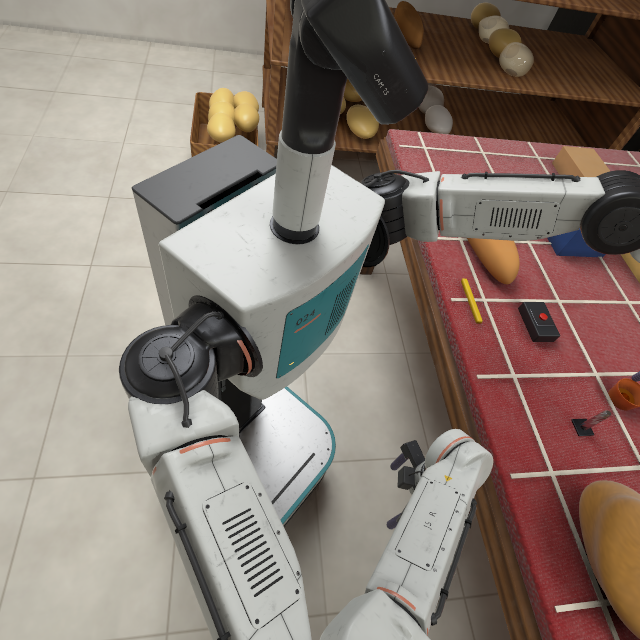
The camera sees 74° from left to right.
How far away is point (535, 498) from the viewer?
0.95 m

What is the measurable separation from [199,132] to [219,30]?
47.18 inches

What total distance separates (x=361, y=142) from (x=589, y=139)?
1662 mm

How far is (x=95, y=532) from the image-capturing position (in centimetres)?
145.0

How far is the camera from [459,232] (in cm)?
73.5

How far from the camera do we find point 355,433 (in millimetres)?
1793

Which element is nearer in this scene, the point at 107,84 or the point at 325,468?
the point at 325,468

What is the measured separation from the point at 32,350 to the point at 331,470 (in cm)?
133.3

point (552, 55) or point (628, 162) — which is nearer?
point (628, 162)

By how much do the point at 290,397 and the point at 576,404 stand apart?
0.90 m

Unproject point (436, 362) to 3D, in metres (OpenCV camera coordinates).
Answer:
(0.340, 0.124, 1.246)

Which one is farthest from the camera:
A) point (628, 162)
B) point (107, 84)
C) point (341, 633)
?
point (107, 84)

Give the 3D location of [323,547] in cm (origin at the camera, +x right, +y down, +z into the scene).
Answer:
(1.3, 81.5, 153.1)

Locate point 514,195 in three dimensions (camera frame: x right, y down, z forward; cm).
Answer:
(30.5, -19.5, 67.0)

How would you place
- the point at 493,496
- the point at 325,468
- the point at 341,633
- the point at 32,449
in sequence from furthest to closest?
the point at 32,449, the point at 325,468, the point at 493,496, the point at 341,633

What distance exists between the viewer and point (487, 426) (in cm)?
103.3

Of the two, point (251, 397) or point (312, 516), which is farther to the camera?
point (312, 516)

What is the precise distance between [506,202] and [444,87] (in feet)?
9.61

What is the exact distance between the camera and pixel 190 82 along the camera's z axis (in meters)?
3.13

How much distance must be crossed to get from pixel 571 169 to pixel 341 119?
1460 mm

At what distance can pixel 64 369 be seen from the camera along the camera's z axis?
1.76 metres

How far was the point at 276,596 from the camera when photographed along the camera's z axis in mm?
403

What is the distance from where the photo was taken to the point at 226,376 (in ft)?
1.94
